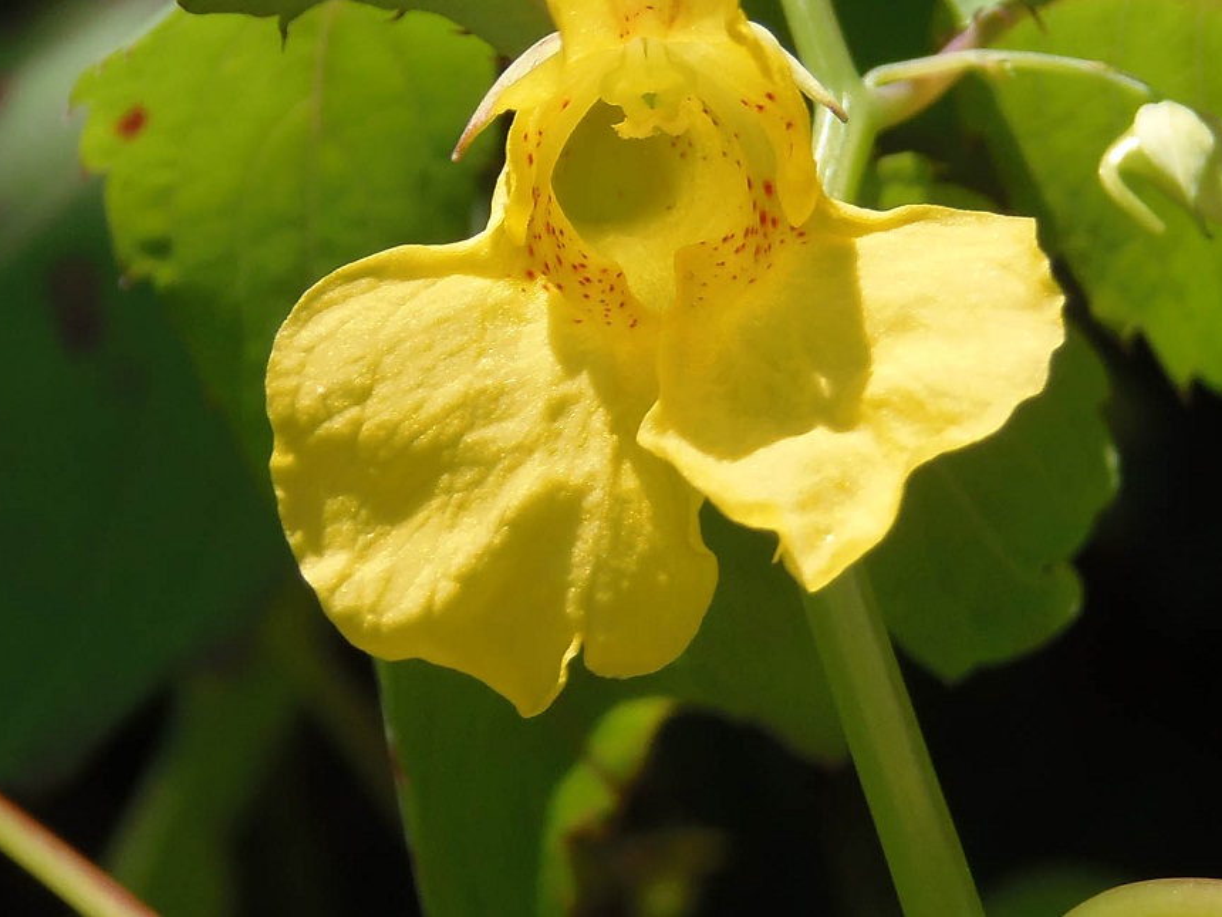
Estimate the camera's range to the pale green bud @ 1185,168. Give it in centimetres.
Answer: About 9.9 cm.
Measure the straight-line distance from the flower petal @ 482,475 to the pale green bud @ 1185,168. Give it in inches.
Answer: About 1.1 in.
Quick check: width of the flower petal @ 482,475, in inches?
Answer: About 0.6 in.
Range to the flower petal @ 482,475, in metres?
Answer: About 0.097 m.
